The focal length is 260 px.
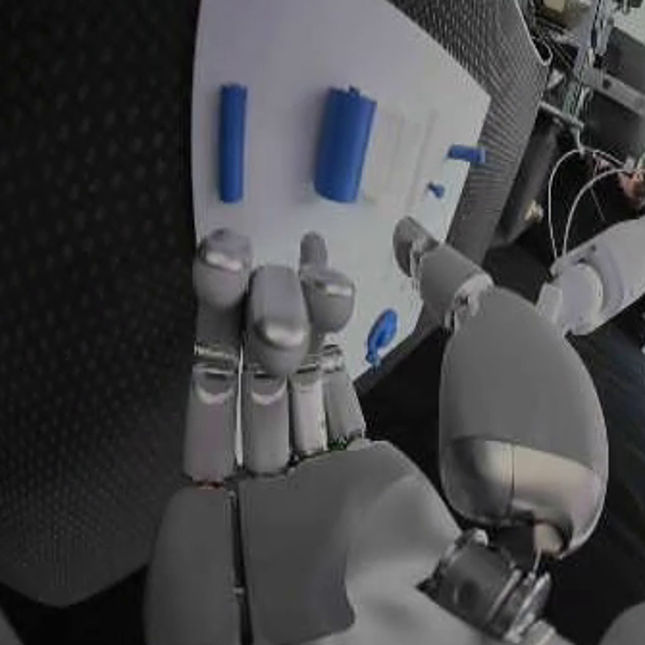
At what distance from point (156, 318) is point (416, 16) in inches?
10.71

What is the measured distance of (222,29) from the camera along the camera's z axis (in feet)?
0.306

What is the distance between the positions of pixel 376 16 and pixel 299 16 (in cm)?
6.5

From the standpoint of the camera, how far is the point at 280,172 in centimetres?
16.2

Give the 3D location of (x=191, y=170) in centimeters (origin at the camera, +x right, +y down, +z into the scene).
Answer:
(-7.6, -6.5, 12.7)

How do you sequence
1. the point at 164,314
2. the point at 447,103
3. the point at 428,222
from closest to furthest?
1. the point at 164,314
2. the point at 447,103
3. the point at 428,222

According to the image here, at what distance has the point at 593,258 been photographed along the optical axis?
0.783 feet

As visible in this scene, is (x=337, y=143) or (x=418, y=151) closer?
(x=337, y=143)

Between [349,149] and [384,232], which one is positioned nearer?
[349,149]

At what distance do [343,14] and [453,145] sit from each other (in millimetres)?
202

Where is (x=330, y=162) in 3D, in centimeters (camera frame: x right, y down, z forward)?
(0.3, -8.3, 15.6)

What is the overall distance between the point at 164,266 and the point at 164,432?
12.9cm

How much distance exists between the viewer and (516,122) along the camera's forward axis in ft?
1.246

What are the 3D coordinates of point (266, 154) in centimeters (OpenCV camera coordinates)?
(-3.8, -8.3, 14.9)

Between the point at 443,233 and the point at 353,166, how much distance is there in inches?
11.37

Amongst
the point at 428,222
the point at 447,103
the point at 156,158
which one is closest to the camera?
the point at 156,158

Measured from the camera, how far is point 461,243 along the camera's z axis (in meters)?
0.479

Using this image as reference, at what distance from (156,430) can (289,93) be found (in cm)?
23.2

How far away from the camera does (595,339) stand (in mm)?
1404

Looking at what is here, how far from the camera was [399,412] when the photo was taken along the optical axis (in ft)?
3.223

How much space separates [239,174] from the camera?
12.5 cm

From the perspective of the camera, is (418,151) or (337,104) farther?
(418,151)

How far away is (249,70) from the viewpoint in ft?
0.374
